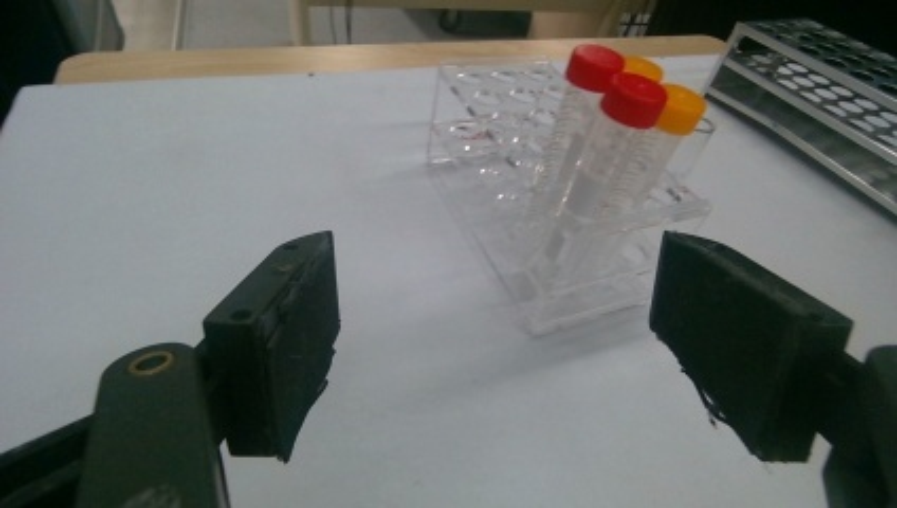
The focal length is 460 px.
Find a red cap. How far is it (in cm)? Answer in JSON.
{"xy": [595, 62], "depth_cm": 17.1}
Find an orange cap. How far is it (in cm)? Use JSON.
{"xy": [686, 104], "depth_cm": 16.9}
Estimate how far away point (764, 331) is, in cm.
7.2
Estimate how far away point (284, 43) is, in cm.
194.2
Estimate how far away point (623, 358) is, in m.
0.233
